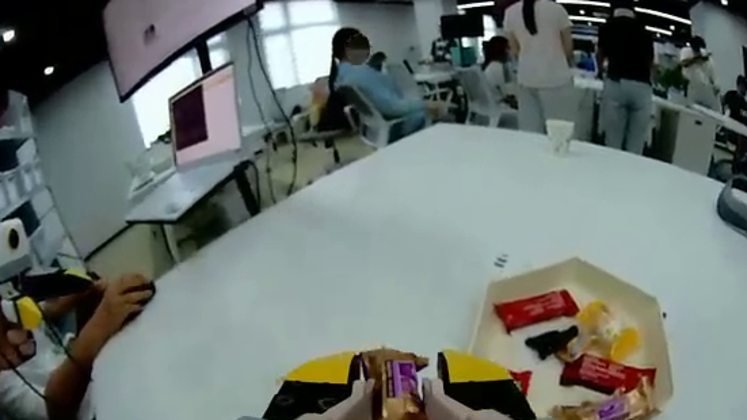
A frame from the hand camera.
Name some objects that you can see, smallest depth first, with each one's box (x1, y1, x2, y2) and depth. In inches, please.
red candy packet: [560, 355, 656, 394]; 6.7 in
red candy packet: [508, 370, 533, 396]; 7.7 in
black wrapped candy: [525, 325, 579, 360]; 8.7 in
red candy packet: [495, 290, 579, 332]; 9.9 in
beige octagonal tray: [469, 259, 672, 417]; 10.2 in
large monitor: [169, 64, 241, 169]; 23.0 in
white paper cup: [546, 119, 575, 154]; 23.1 in
gray office chair: [339, 87, 399, 149]; 73.2 in
gray office chair: [457, 66, 518, 127]; 77.2 in
large monitor: [441, 14, 484, 39]; 117.4 in

